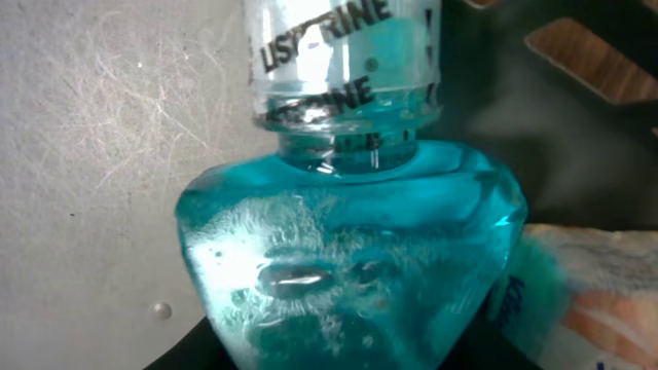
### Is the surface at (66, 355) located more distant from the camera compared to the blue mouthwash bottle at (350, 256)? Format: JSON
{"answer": true}

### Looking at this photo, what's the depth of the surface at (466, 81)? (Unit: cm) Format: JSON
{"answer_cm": 8.7}

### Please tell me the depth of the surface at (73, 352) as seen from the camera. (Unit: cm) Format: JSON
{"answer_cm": 11.0}

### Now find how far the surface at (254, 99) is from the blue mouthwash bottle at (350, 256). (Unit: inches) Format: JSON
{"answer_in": 2.0}

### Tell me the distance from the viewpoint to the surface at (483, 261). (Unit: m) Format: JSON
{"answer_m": 0.063}

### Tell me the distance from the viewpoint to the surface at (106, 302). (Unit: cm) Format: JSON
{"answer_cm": 10.5}

